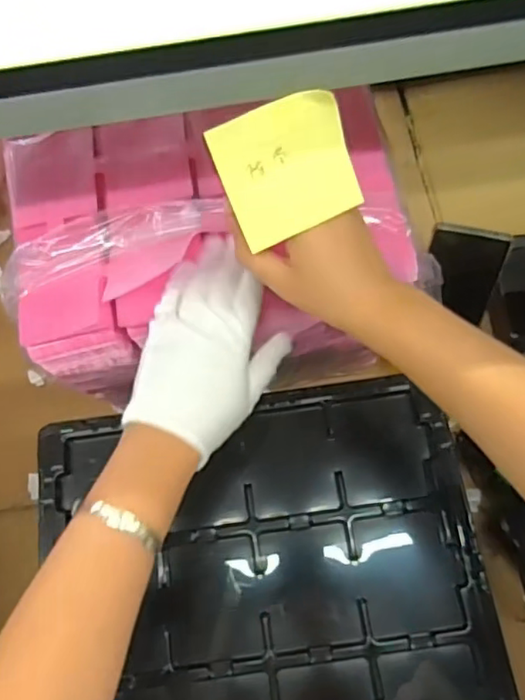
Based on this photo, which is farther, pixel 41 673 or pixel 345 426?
pixel 345 426

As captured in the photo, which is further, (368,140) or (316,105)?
(368,140)

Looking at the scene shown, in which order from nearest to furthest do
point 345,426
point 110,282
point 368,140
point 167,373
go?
point 167,373 < point 110,282 < point 368,140 < point 345,426

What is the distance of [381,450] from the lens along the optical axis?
2.345ft

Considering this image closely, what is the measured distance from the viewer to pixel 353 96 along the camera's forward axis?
0.526 meters

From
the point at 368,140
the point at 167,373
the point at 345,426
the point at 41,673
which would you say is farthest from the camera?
the point at 345,426

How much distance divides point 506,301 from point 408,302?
36.2 cm

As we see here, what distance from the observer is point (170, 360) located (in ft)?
1.388

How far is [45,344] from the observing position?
1.589 feet

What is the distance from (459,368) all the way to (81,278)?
0.289 metres

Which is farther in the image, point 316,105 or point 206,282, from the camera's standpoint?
point 206,282

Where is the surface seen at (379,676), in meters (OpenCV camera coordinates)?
(0.093, 0.261, 0.498)

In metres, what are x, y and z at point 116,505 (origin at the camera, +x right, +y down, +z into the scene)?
(-0.091, 0.097, 0.382)

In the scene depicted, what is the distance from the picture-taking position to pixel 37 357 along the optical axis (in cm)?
49.2

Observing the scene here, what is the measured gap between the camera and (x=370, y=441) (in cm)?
71.7

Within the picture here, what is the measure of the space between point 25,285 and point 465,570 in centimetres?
43.2

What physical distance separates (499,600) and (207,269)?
46.3cm

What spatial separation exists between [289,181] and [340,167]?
1.24 inches

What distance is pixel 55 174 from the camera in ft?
1.697

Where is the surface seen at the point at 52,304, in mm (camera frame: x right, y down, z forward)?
(-167, -36, 481)

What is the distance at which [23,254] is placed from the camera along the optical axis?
0.487 meters

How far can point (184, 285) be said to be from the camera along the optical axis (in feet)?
1.514

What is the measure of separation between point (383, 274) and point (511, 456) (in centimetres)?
13.3
